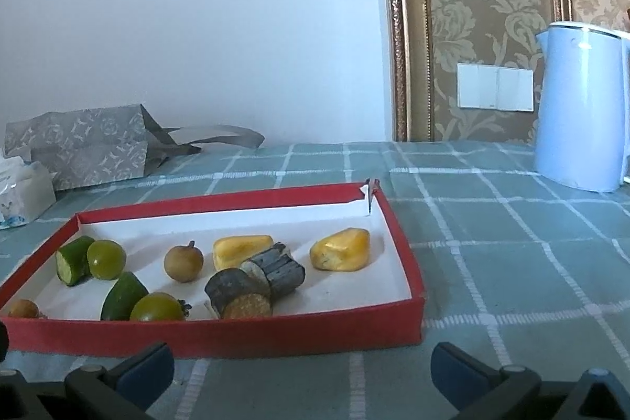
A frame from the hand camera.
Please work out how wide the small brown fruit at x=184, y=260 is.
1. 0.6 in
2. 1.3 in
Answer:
2. 1.3 in
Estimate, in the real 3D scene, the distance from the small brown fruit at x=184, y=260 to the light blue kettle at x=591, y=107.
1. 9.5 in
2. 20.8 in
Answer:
2. 20.8 in
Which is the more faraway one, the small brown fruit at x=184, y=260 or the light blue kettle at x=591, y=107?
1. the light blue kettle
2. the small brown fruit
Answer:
1. the light blue kettle
